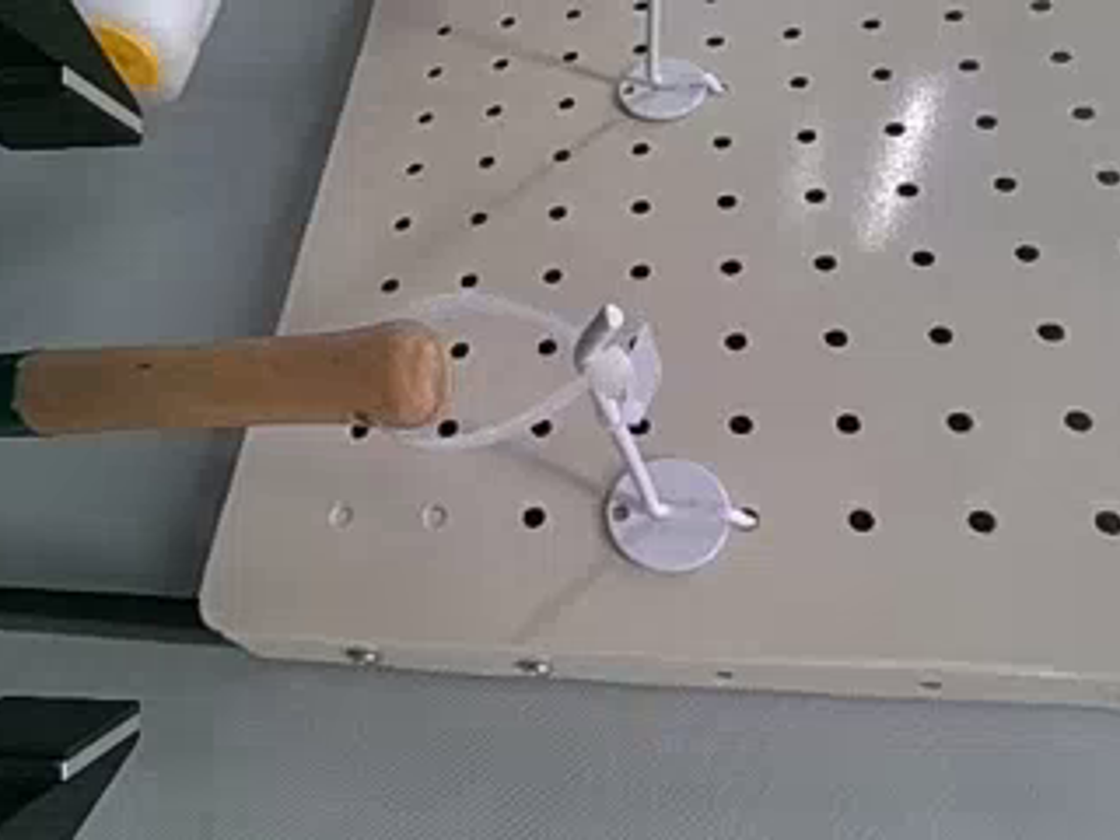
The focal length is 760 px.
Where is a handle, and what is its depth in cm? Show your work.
Pixel: (365, 376)
Opposite edges: (231, 344), (233, 425)
Apparent span = sqrt((233 - 231)**2 + (425 - 344)**2) = 81 px
Real span ~ 1.5 cm
Depth = focal length * real span / apparent span = 760 * 1.5 / 81 = 14.1 cm
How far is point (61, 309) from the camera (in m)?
0.34
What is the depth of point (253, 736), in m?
0.23
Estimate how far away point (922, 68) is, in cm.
27.2
